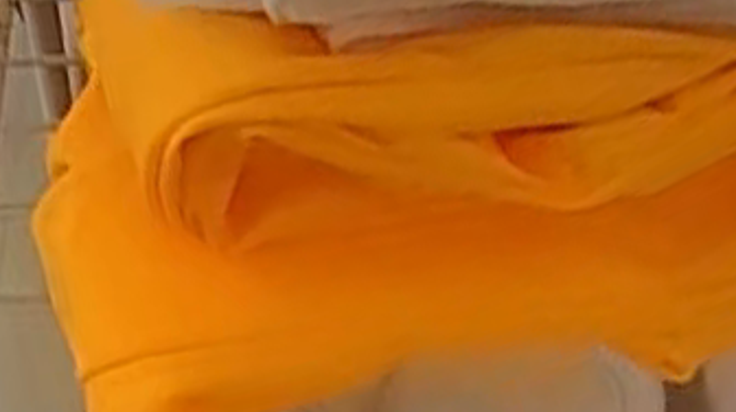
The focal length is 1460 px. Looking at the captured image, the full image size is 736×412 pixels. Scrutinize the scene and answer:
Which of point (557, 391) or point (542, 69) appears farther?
point (557, 391)

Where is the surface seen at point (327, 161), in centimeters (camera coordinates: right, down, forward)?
(-0.8, -0.9, 28.2)

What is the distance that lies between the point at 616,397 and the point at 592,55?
35.4cm

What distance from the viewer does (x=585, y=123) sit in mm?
290

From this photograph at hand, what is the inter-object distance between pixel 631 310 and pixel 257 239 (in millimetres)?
82

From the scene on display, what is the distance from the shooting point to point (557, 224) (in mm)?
291

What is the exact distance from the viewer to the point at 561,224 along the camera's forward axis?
29.2 cm

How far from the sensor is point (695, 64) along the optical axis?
292 mm

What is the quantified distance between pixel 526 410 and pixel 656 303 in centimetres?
32.3

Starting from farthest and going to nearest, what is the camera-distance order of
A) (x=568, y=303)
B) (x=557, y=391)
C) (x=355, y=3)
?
(x=557, y=391)
(x=568, y=303)
(x=355, y=3)

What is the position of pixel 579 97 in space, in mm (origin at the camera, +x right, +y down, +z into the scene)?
(42, -21, 286)

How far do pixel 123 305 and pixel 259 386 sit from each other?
0.03 metres

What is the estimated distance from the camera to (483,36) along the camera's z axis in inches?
10.91

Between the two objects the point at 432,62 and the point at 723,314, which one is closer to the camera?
the point at 432,62

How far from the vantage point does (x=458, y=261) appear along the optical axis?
0.29 metres

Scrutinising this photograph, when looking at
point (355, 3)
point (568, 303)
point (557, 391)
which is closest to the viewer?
point (355, 3)

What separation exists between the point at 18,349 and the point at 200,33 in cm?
59.0

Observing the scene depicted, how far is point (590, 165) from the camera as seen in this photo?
0.960 ft

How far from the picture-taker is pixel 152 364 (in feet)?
1.00

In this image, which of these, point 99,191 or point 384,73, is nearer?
point 384,73

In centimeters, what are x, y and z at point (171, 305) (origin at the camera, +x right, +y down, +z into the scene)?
(-4.1, 2.1, 30.4)

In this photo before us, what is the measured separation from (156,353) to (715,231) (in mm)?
121

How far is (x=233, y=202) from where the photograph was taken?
295mm
